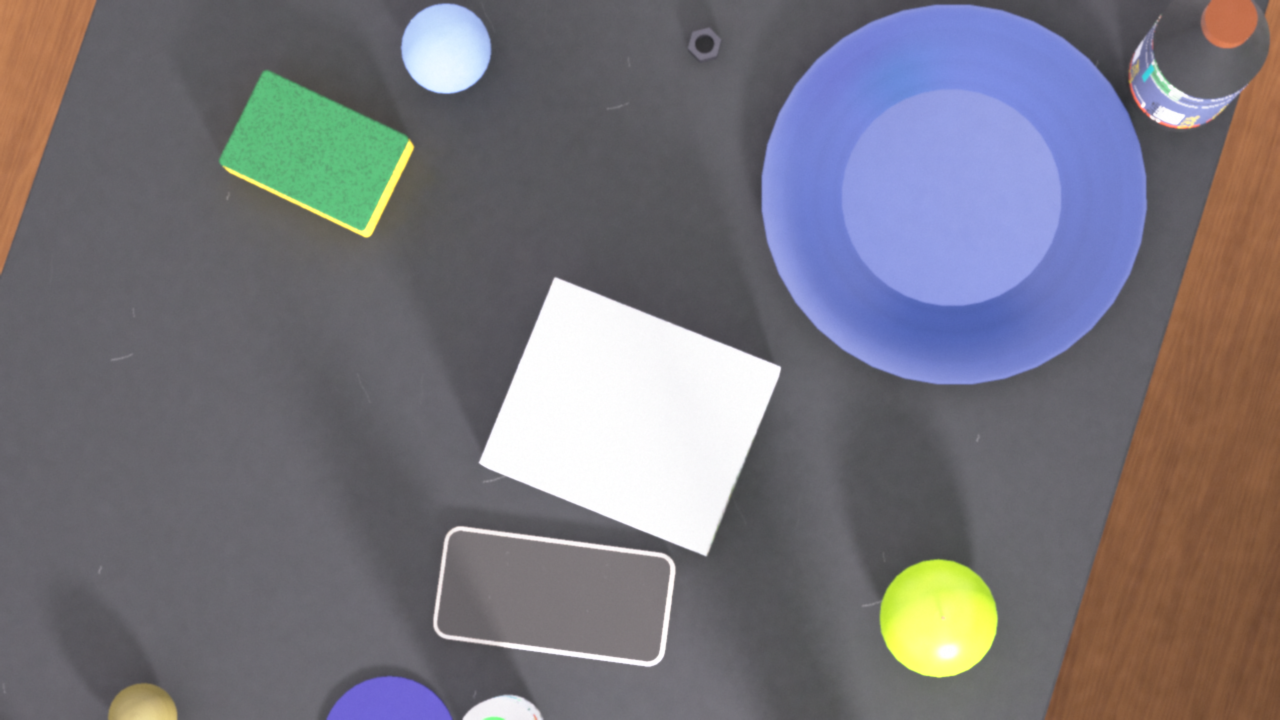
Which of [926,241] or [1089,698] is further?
[1089,698]

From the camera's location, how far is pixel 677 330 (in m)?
1.648

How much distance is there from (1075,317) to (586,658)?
37.8 centimetres

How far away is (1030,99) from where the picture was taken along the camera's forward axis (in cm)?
171.3

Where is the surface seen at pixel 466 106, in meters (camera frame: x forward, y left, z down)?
(1.733, 0.113, -0.164)

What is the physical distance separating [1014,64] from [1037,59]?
0.049 feet

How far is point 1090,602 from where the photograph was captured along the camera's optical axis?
247.1 cm

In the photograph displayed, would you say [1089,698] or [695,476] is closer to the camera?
[695,476]

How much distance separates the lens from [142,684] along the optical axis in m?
1.679

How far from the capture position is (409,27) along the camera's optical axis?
1695mm

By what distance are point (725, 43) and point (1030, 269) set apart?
24.5 cm

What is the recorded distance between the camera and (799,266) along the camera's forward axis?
1.699 metres

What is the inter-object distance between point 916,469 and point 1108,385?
13.4 centimetres

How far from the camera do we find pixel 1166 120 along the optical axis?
5.539 feet

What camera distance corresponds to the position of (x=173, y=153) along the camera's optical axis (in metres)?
1.736

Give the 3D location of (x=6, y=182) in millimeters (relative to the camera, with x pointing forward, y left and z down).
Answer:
(2543, 603, -169)

